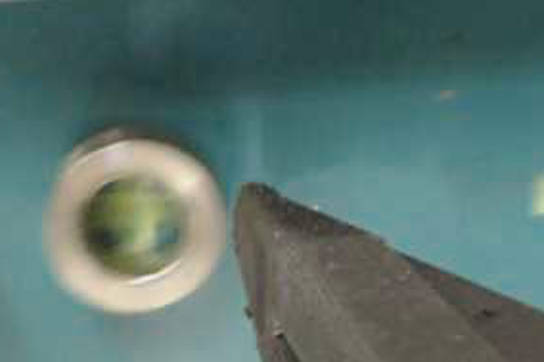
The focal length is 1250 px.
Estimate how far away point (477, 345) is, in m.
0.10
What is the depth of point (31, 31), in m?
0.17
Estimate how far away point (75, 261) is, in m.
0.17
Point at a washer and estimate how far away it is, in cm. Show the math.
Position in the image: (136, 221)
Edge pixels: (112, 311), (162, 137)
Size in pixels = sqrt((162 - 112)^2 + (311 - 137)^2) = 181 px
Real size: about 2.6 cm
Depth = focal length * real size / size in pixels = 1250 * 2.6 / 181 = 18.0 cm
